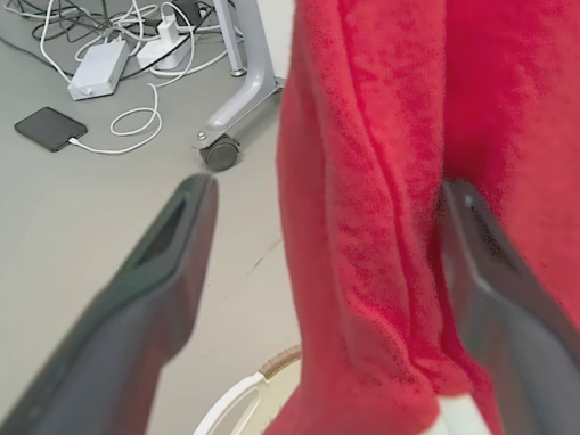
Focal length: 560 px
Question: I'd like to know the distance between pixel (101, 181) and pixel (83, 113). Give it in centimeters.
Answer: Somewhere around 26.0 cm.

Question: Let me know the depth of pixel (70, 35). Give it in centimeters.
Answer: The depth is 146.2 cm.

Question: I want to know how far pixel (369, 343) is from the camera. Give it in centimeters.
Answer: 10.4 cm from the camera.

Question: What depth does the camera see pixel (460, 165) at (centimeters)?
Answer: 9.8 cm.

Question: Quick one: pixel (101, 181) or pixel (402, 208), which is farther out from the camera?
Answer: Pixel (101, 181) is more distant.

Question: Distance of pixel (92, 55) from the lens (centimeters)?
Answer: Around 129.4 cm.

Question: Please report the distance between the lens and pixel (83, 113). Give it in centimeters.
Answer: Maybe 116.2 cm.

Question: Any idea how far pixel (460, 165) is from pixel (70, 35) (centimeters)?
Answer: Around 156.7 cm, point to point.

